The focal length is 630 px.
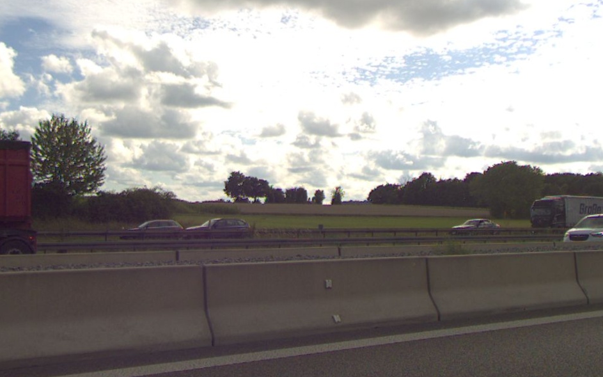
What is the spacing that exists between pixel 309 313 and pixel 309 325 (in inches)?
5.1

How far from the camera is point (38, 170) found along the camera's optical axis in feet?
58.8

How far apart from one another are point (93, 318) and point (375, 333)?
10.7ft

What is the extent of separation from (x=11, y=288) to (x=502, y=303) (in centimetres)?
699

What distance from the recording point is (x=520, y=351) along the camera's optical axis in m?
6.93

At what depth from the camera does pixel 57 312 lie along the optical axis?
5.91 meters

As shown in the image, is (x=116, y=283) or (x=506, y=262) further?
(x=506, y=262)

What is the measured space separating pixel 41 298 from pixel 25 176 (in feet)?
43.4

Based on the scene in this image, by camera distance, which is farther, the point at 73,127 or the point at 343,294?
the point at 73,127

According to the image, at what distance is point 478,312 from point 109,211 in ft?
142

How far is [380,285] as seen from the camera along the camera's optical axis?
8.45 meters

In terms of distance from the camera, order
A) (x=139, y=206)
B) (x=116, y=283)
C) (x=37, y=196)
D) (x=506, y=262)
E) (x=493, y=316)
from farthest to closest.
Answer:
(x=139, y=206), (x=37, y=196), (x=506, y=262), (x=493, y=316), (x=116, y=283)

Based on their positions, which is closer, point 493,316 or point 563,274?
point 493,316

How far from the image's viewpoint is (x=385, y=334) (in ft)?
24.4

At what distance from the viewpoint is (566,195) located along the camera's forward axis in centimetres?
7131

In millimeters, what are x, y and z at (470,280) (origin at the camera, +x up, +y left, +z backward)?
(-1300, -2436, -9539)

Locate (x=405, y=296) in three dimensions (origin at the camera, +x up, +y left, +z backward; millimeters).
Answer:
(-1393, -1362, -8646)

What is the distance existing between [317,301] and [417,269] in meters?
1.79

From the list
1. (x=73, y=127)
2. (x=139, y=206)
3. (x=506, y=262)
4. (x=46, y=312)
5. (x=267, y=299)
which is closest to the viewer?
(x=46, y=312)

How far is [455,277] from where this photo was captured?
934 cm

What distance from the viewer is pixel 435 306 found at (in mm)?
8845

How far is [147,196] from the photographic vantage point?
50901 millimetres

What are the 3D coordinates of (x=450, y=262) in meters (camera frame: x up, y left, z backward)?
(-1.03, -2.10, -9.37)
